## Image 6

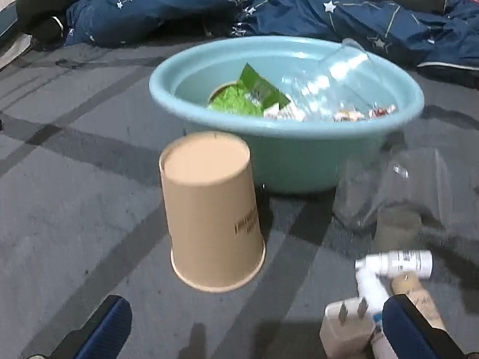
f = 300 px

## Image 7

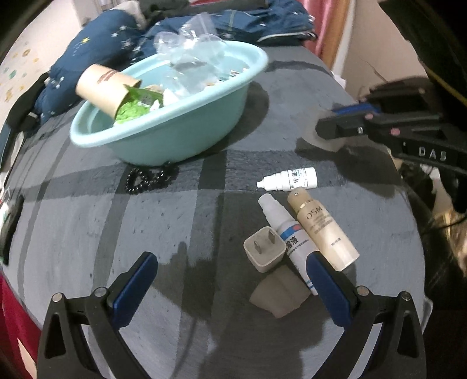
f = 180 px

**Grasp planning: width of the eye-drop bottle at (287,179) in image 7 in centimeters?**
Approximately 2.0 cm.

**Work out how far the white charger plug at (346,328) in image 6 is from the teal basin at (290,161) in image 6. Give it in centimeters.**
Approximately 12.6 cm.

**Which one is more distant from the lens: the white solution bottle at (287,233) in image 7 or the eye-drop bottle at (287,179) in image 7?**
The eye-drop bottle.

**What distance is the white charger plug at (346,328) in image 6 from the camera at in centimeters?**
Approximately 16.1 cm.

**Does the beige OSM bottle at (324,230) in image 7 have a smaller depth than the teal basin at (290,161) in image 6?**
Yes.

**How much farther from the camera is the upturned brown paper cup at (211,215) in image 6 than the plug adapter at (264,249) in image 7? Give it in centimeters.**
3.5 cm.

